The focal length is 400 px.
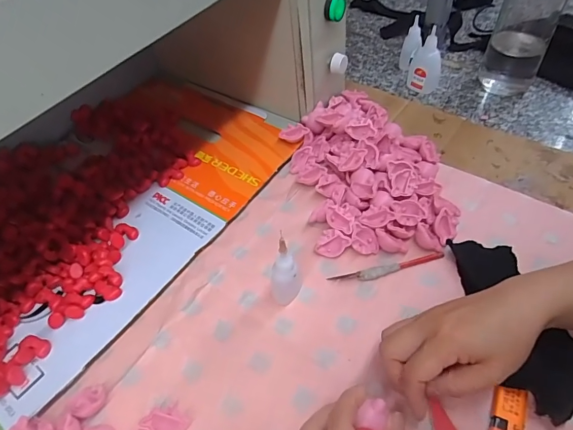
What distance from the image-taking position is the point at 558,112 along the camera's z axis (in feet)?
1.729

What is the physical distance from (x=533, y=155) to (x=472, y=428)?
13.09 inches

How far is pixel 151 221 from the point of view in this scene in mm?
455

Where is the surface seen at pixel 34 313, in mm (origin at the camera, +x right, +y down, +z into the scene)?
(-249, 97, 392)

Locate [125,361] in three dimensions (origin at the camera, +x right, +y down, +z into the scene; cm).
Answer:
(-14.9, 13.5, 36.6)

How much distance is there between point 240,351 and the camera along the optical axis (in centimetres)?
36.1

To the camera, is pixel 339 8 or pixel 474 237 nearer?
pixel 474 237

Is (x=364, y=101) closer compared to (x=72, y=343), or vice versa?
(x=72, y=343)

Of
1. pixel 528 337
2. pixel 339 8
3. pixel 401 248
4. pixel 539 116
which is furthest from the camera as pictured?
pixel 539 116

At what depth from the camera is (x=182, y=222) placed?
0.449 meters

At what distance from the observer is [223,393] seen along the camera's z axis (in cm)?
34.1

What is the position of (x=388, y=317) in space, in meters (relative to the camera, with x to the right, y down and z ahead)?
(0.098, 0.098, 0.380)

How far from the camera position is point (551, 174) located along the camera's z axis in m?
0.460

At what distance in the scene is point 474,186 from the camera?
1.508 ft

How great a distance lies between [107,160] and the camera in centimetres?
52.0

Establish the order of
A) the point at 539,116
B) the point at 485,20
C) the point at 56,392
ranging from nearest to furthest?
the point at 56,392, the point at 539,116, the point at 485,20

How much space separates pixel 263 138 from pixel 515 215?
31.1 centimetres

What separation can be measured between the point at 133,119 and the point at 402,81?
0.397m

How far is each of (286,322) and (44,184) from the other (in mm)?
349

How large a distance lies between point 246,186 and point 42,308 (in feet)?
0.808

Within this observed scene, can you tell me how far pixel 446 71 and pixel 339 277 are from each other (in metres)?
0.395

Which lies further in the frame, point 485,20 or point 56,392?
point 485,20

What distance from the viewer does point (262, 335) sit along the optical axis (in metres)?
0.369
